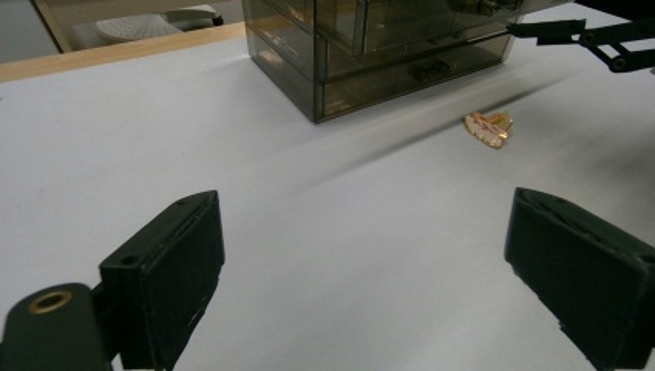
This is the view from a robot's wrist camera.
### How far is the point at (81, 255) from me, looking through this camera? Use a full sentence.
The depth of the point at (81, 255) is 17.8 cm.

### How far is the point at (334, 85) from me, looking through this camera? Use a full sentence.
The depth of the point at (334, 85) is 24.8 cm.

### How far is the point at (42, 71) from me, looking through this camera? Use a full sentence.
The depth of the point at (42, 71) is 34.3 cm.

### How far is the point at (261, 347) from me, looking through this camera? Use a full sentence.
The depth of the point at (261, 347) is 15.0 cm.

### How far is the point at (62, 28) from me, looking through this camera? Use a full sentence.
The depth of the point at (62, 28) is 107.5 cm.

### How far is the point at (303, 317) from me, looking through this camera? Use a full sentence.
The depth of the point at (303, 317) is 16.0 cm.

